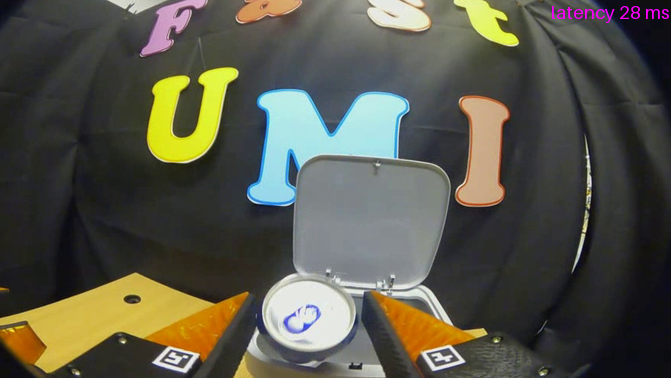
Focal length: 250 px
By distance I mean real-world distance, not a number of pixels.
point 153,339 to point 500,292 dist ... 0.748 m.
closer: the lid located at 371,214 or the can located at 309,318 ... The can.
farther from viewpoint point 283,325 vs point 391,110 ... Point 391,110.
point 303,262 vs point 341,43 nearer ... Point 303,262.
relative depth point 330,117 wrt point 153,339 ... 0.451 m.
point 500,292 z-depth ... 0.512 m.
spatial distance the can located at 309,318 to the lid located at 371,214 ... 0.189 m.
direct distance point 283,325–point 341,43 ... 0.645 m.
